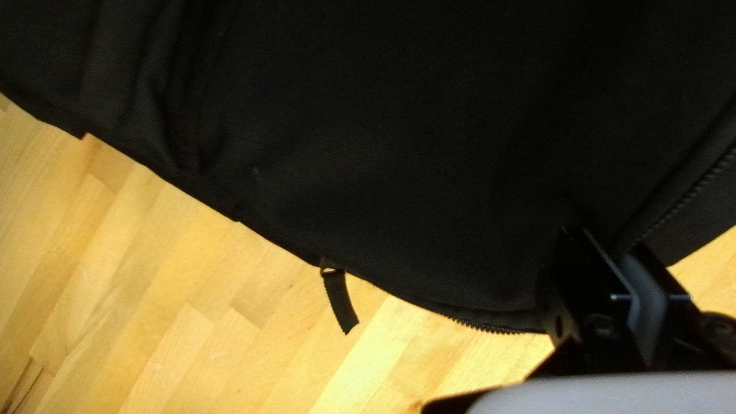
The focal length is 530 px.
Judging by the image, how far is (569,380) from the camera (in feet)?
0.26

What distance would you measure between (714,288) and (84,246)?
1.334 ft

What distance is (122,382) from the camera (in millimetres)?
375

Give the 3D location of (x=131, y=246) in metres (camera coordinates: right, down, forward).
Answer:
(-0.166, 0.028, 0.373)

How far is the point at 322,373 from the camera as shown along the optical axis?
33.6 centimetres

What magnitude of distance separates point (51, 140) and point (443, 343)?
1.034ft

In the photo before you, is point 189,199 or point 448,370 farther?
point 189,199

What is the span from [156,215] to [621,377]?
344 mm

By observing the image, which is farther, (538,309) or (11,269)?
(11,269)

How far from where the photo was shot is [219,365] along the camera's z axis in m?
0.35

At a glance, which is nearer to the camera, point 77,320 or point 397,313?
point 397,313

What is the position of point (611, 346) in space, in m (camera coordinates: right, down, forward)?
(0.051, 0.029, 0.106)

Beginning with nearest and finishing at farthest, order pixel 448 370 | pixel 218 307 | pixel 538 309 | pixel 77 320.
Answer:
pixel 538 309
pixel 448 370
pixel 218 307
pixel 77 320

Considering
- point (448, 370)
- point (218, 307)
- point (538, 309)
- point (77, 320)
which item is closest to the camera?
point (538, 309)

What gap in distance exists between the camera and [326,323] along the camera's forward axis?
335mm

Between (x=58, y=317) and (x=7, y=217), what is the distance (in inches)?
3.38

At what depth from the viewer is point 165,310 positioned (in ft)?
1.20

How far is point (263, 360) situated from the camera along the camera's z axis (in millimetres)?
347

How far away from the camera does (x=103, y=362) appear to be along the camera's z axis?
14.94 inches

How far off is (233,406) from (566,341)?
0.29m

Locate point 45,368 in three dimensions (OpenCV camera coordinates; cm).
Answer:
(-24.0, 12.1, 39.3)

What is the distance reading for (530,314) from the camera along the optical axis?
0.526ft

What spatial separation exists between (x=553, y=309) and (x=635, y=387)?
59mm
